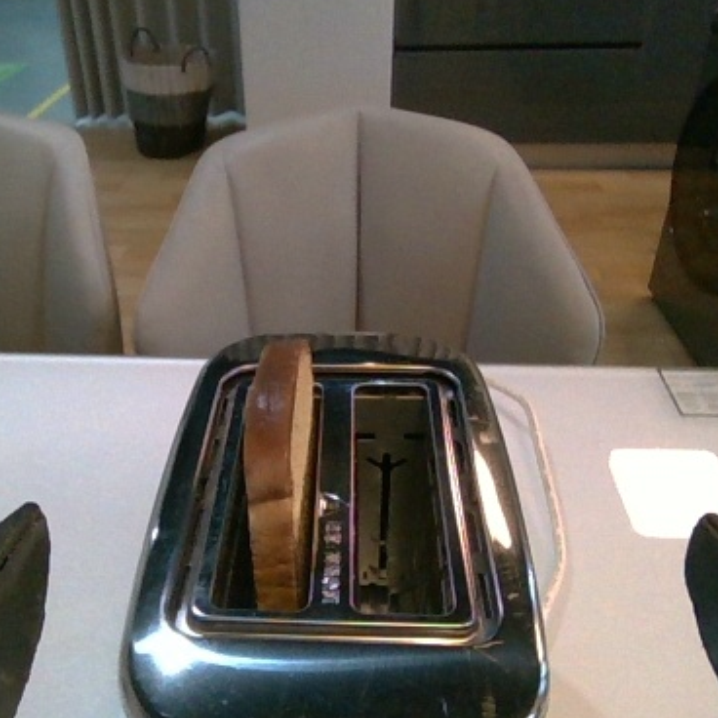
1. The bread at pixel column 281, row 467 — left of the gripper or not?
Yes
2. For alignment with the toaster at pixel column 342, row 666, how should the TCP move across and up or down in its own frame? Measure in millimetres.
Right: 5mm; down: 150mm
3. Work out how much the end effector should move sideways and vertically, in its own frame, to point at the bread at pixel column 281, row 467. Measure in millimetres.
Left: 16mm; down: 114mm
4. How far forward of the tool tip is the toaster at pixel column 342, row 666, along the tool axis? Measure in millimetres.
~99mm
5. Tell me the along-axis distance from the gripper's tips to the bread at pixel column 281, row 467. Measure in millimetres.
~161mm
